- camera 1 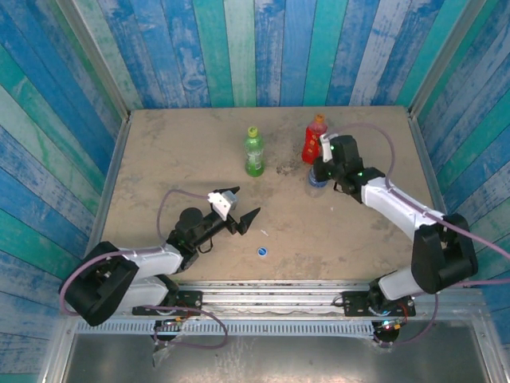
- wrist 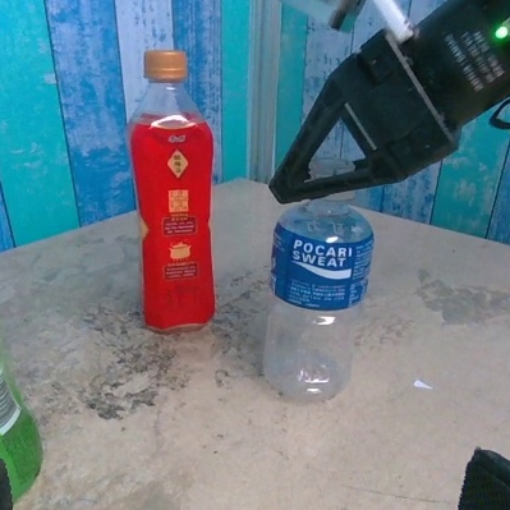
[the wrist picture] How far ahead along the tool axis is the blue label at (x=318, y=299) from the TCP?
21.2cm

